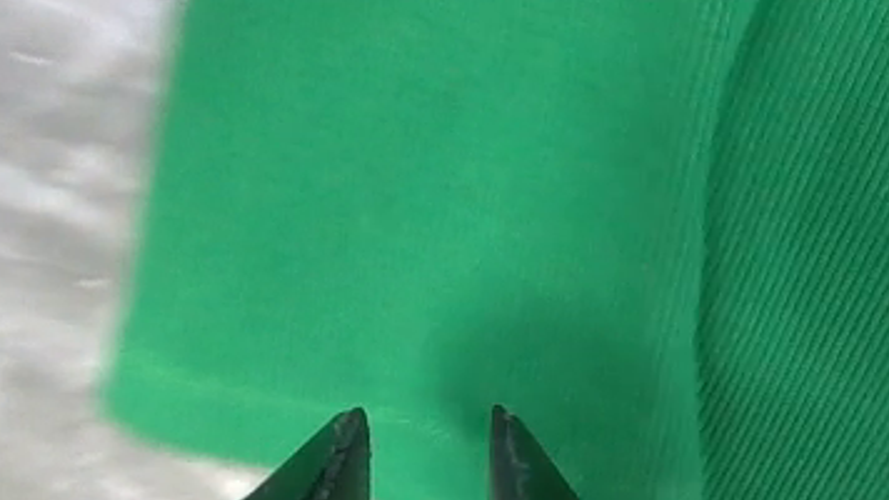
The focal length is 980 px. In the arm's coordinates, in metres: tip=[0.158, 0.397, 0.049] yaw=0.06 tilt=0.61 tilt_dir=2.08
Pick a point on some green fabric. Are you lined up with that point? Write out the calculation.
Green fabric: pixel (735, 98)
Where the gripper would land if it went straight down: (482, 362)
Offset right in the image ≈ 0.041 m
Offset up in the image ≈ 0.049 m
Image right, in the arm's axes = (cos(yaw), sin(yaw)) = (cos(0.06), sin(0.06)) = (0.998, 0.060)
Image up, in the arm's axes = (-sin(yaw), cos(yaw)) = (-0.060, 0.998)
Move = offset right × image right + offset up × image up = 0.041 × (0.998, 0.060) + 0.049 × (-0.060, 0.998) = (0.038, 0.051) m
Target = tip + move = (0.158, 0.397) + (0.038, 0.051) = (0.196, 0.448) m
Length of the move = √(0.038² + 0.051²) = 0.064 m
Lined up (within 0.02 m)? 0.064 ≥ 0.02, so no
